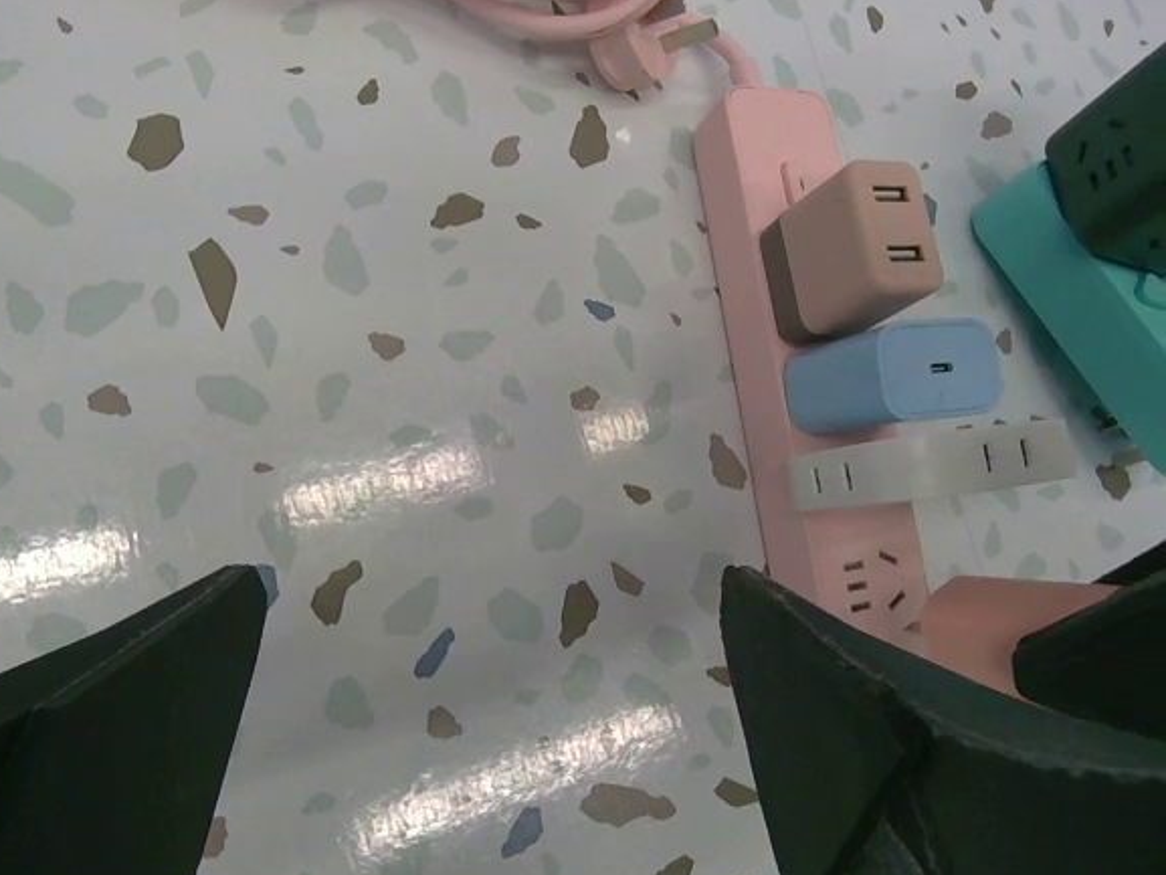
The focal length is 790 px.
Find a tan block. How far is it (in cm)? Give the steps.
Pixel: (855, 243)
Endpoints: (764, 271), (930, 229)
Size in the image = sqrt((930 - 764)**2 + (271 - 229)**2) = 171 px
Real size ~ 5.0 cm
Distance from the camera = focal length * real size / size in the image = 790 * 5.0 / 171 = 23.1 cm
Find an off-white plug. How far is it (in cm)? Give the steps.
Pixel: (914, 465)
Endpoints: (928, 434), (936, 498)
Size in the image = sqrt((936 - 928)**2 + (498 - 434)**2) = 64 px
Real size ~ 1.6 cm
Distance from the camera = focal length * real size / size in the image = 790 * 1.6 / 64 = 19.8 cm
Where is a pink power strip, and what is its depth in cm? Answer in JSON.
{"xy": [752, 263], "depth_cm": 25.9}
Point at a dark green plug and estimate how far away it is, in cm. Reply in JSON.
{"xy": [1116, 162], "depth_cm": 27.5}
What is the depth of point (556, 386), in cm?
25.6
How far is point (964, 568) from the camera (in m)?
0.296
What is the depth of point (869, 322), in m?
0.232
